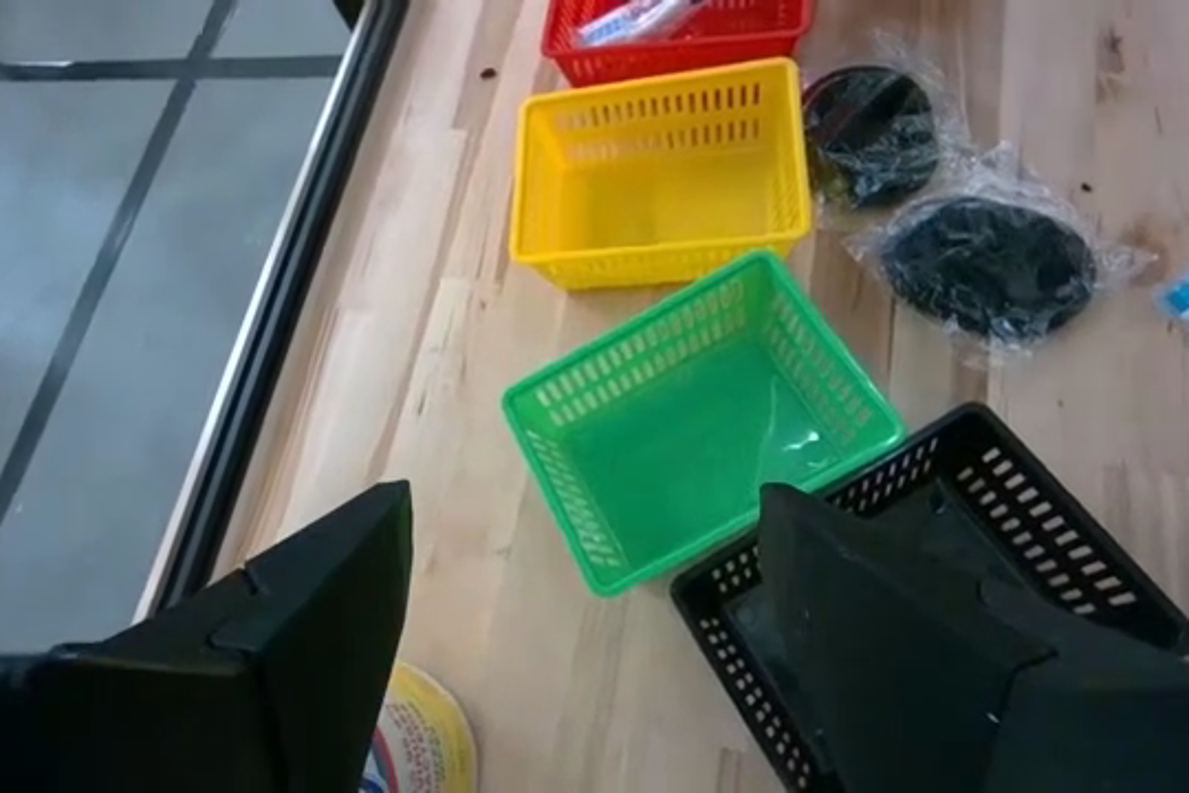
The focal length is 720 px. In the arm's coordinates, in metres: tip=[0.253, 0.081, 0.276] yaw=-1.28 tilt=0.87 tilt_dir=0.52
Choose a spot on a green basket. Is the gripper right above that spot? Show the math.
Green basket: at (716, 399)
Going straight down, the gripper lands at: (696, 701)
Offset right in the image ≈ 0.028 m
Offset up in the image ≈ 0.148 m
Image right, in the arm's axes = (cos(yaw), sin(yaw)) = (cos(-1.28), sin(-1.28)) = (0.287, -0.958)
Image up, in the arm's axes = (-sin(yaw), cos(yaw)) = (0.958, 0.287)
Move = offset right × image right + offset up × image up = 0.028 × (0.287, -0.958) + 0.148 × (0.958, 0.287) = (0.150, 0.016) m
New position = tip + move = (0.253, 0.081) + (0.150, 0.016) = (0.403, 0.097) m
Distance to move = √(0.150² + 0.016²) = 0.151 m
Lined up (within 0.02 m)? 0.151 ≥ 0.02, so no
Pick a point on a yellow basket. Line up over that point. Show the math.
Yellow basket: at (661, 157)
Going straight down, the gripper lands at: (696, 701)
Offset right in the image ≈ 0.016 m (as if seen from straight overhead; perspective puts the point's pixel left of the landing spot)
Offset up in the image ≈ 0.306 m
Image right, in the arm's axes = (cos(yaw), sin(yaw)) = (cos(-1.28), sin(-1.28)) = (0.287, -0.958)
Image up, in the arm's axes = (-sin(yaw), cos(yaw)) = (0.958, 0.287)
Move = offset right × image right + offset up × image up = 0.016 × (0.287, -0.958) + 0.306 × (0.958, 0.287) = (0.298, 0.072) m
New position = tip + move = (0.253, 0.081) + (0.298, 0.072) = (0.551, 0.153) m
Distance to move = √(0.298² + 0.072²) = 0.307 m
Lined up before moving (within 0.02 m)? 0.307 ≥ 0.02, so no
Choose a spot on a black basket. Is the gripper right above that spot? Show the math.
Black basket: at (961, 487)
Going straight down, the gripper lands at: (696, 701)
Offset right in the image ≈ 0.130 m
Offset up in the image ≈ 0.086 m
Image right, in the arm's axes = (cos(yaw), sin(yaw)) = (cos(-1.28), sin(-1.28)) = (0.287, -0.958)
Image up, in the arm's axes = (-sin(yaw), cos(yaw)) = (0.958, 0.287)
Move = offset right × image right + offset up × image up = 0.130 × (0.287, -0.958) + 0.086 × (0.958, 0.287) = (0.120, -0.100) m
New position = tip + move = (0.253, 0.081) + (0.120, -0.100) = (0.373, -0.019) m
Distance to move = √(0.120² + (-0.100)²) = 0.156 m
Lined up (within 0.02 m)? 0.156 ≥ 0.02, so no
